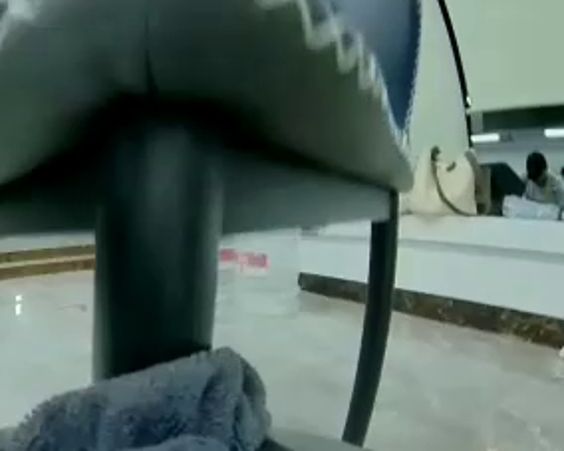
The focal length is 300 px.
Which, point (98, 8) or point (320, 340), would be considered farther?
point (320, 340)

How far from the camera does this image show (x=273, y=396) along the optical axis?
23.64 inches

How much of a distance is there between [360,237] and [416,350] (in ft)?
2.06

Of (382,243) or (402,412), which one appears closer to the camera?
(382,243)

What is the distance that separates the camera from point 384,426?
52.2 centimetres

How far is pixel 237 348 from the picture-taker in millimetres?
835

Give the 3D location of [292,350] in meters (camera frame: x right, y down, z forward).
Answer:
(0.047, 0.357, 0.860)

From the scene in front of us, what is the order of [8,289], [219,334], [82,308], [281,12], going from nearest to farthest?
[281,12] < [219,334] < [82,308] < [8,289]

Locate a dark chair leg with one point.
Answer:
(155, 239)

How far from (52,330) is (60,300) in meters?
0.46

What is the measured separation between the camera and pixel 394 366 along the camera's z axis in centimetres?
78.5

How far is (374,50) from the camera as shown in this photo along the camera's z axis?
1.158 feet

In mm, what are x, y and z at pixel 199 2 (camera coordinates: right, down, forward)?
(-19, -70, 83)

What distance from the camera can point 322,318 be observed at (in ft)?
3.87

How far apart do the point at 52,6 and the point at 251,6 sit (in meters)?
0.06

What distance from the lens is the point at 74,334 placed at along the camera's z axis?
802 millimetres

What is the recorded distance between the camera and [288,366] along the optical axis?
0.75 meters

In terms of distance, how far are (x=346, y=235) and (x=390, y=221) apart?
1.20m
